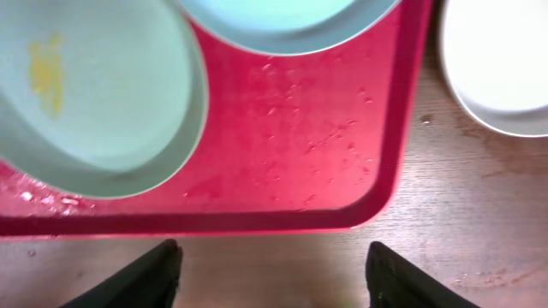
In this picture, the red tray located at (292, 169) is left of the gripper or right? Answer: right
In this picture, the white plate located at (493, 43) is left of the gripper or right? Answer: right
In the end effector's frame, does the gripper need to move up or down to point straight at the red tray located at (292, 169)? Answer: down
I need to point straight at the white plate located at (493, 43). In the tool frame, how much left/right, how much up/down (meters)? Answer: 0.171 m right and 0.060 m up
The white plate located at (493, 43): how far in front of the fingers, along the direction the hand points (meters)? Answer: 0.159 m
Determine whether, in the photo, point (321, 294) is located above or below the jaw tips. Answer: below
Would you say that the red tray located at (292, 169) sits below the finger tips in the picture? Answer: no
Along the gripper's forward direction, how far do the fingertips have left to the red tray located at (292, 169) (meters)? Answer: 0.150 m
